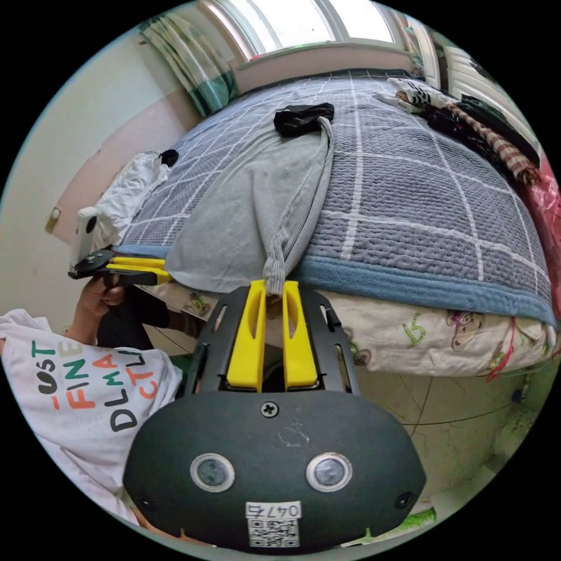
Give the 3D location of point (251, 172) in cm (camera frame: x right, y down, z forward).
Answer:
(-6.3, -22.9, 29.1)

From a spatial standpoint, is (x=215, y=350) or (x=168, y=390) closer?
(x=215, y=350)

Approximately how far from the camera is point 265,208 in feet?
0.726

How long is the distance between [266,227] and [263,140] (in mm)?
370

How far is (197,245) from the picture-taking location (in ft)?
0.850

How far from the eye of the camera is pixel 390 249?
162 millimetres

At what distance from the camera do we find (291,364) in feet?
0.215

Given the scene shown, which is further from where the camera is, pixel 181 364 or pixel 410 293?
pixel 181 364

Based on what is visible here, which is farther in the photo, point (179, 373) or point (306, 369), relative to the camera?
point (179, 373)

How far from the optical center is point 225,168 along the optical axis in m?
0.348

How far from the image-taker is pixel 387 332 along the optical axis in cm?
14.5

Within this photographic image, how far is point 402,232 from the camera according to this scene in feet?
0.533

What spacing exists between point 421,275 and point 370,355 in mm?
102

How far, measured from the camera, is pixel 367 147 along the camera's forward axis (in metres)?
0.230

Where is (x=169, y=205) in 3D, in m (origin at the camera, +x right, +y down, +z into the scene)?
(-0.336, -0.230, 0.387)

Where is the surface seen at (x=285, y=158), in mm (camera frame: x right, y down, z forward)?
(7, -253, 276)

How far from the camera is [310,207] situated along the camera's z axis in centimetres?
20.3

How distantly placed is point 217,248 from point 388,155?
35.1cm

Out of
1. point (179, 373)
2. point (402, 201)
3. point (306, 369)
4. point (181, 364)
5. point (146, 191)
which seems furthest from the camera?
point (146, 191)

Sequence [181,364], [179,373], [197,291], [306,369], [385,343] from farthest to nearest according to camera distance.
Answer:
1. [181,364]
2. [179,373]
3. [197,291]
4. [385,343]
5. [306,369]

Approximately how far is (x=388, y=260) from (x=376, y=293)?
0.040 m

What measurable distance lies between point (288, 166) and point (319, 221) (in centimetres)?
14.9

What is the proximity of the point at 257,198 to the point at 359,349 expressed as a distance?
9.88 inches
